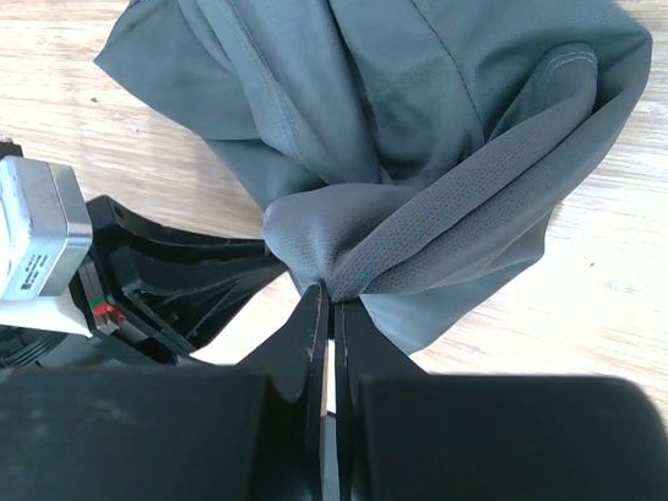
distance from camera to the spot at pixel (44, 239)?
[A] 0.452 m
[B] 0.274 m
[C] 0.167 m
C
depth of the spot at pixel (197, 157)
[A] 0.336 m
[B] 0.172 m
A
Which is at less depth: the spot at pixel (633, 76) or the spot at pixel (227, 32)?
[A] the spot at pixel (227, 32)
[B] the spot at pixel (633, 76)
B
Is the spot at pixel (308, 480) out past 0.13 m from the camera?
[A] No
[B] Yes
A
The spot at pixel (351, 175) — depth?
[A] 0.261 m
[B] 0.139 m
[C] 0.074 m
A
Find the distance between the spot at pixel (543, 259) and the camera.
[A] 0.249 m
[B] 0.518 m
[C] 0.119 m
A
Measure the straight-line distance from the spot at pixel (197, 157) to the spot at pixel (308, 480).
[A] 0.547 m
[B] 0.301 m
B
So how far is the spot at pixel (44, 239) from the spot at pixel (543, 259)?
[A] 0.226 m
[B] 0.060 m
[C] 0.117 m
A
